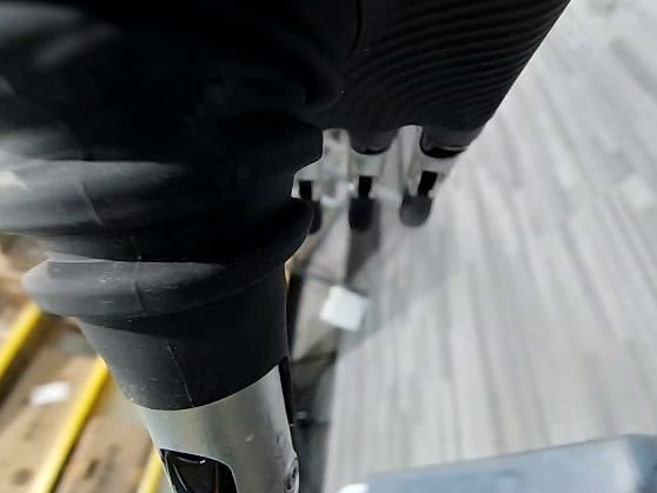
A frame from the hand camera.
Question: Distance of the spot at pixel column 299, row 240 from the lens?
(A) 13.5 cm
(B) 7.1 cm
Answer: B

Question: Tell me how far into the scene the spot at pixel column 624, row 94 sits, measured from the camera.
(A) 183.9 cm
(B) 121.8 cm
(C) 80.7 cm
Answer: C

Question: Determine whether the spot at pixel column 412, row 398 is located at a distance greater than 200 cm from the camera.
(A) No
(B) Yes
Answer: A

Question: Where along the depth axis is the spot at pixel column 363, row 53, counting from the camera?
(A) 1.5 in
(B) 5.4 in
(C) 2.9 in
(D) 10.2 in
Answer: C

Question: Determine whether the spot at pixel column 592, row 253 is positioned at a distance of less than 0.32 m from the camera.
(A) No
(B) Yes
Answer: A

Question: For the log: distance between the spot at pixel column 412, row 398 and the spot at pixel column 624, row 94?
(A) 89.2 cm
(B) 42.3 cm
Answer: A

